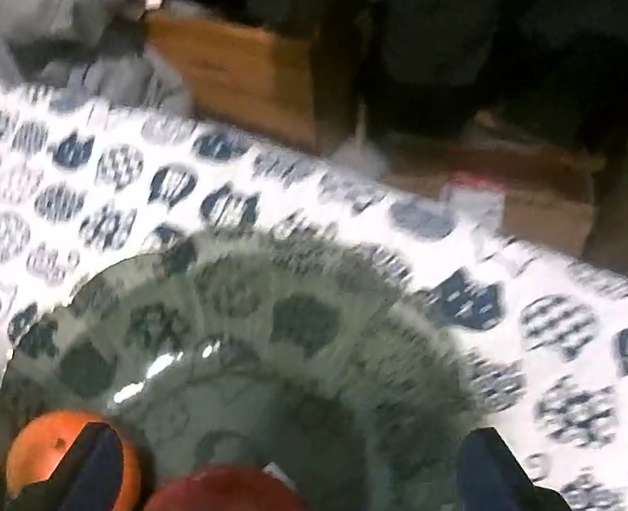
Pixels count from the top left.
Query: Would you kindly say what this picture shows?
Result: It shows a see-through dish with an orange fruit and a red round item on a patterned tablecloth, seen from above a gripper.
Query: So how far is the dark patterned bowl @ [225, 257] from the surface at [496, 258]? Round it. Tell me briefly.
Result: I'd say 16 centimetres.
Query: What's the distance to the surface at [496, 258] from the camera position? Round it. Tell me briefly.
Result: 29 centimetres or so.
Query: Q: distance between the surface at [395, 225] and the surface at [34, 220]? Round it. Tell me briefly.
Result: approx 26 centimetres
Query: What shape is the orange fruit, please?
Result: Round
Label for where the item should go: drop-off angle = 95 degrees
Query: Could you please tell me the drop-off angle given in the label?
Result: 95 degrees
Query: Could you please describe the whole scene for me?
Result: A translucent, dark greenish dish sits on a white tablecloth printed with blue cat-like and rounded shapes, and it holds an orange fruit and a round dark red item. Two dark gripper tips show at the bottom edge. Behind the table are brown box-like objects, some grey fabric and a dark background.
